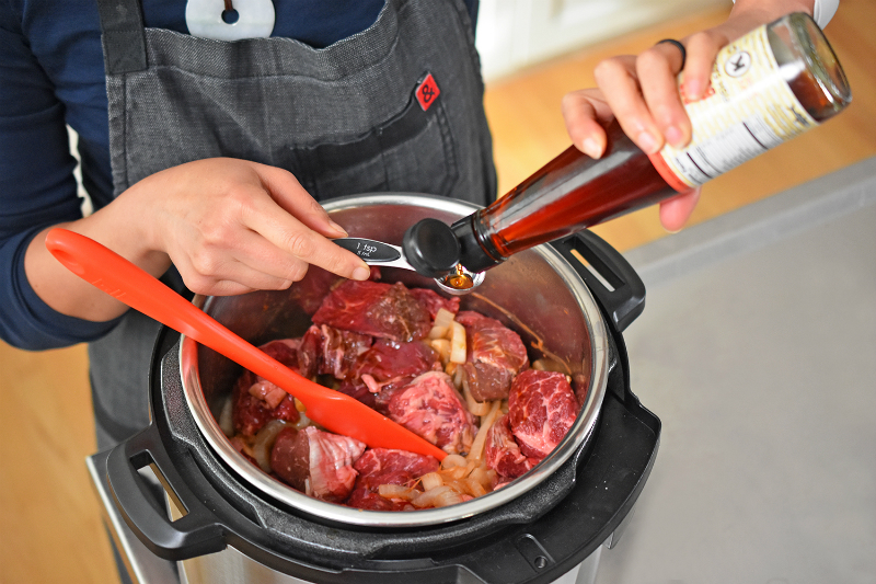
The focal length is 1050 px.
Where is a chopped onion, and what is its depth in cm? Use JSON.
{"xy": [483, 431], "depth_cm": 62.7}
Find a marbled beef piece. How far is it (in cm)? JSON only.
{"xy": [375, 311], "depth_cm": 64.6}
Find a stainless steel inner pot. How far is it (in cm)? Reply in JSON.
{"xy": [502, 298], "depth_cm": 66.7}
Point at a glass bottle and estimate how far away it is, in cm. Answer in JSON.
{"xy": [722, 138], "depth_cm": 45.5}
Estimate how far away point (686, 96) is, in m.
0.464
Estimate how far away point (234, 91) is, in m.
0.614
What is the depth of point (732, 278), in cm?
73.0
